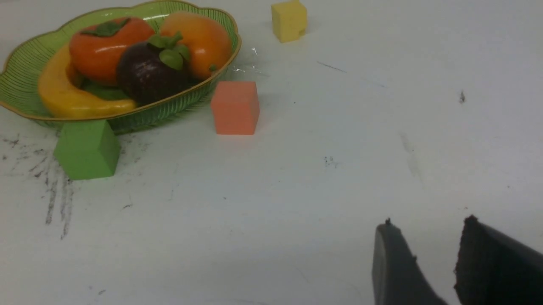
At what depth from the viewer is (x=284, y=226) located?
0.291 m

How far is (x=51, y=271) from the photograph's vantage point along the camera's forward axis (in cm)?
27.2

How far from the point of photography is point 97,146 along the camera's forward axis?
1.036 feet

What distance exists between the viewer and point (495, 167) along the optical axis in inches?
12.81

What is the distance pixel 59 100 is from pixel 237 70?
19.1cm

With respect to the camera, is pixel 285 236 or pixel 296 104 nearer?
pixel 285 236

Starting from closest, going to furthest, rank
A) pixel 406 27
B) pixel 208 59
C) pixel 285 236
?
pixel 285 236, pixel 208 59, pixel 406 27

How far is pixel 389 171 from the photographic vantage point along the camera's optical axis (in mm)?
328

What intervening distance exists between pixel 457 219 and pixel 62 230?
0.300 m

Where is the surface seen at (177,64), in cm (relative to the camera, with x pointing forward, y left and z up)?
(37.4, 9.2, 9.0)

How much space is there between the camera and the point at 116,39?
1.302 feet

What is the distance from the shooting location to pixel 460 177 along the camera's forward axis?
31.9 cm

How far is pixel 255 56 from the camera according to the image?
482 mm

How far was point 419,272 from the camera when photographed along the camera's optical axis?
90 mm

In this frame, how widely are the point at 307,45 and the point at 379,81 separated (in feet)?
0.383

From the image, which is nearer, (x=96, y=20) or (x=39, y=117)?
(x=39, y=117)

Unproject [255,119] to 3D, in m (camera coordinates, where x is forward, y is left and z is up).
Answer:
(0.375, 0.016, 0.036)

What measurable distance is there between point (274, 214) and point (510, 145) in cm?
22.2

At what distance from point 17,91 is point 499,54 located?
0.531 meters

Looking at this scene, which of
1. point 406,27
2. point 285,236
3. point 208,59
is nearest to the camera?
point 285,236

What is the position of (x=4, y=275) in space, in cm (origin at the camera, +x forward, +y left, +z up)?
(27.1, 18.8, -8.4)

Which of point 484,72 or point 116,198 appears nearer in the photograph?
point 116,198

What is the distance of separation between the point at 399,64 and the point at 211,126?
9.20 inches
